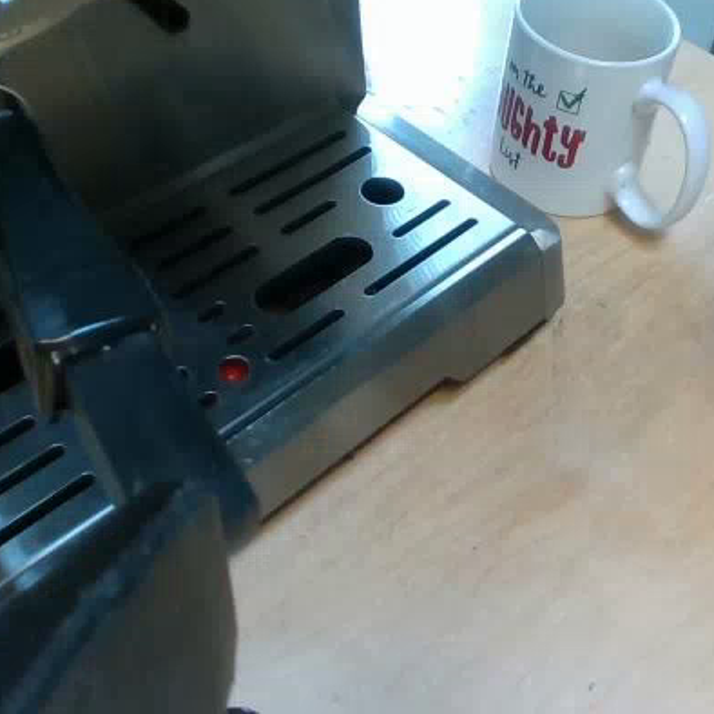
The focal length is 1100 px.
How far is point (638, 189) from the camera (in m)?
0.554
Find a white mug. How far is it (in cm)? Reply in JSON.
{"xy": [595, 38], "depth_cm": 56.7}
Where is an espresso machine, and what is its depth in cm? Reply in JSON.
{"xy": [180, 278], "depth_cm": 41.7}
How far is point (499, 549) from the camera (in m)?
0.416
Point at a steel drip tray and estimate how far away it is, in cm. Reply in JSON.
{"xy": [334, 279], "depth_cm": 43.4}
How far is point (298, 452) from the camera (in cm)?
38.4
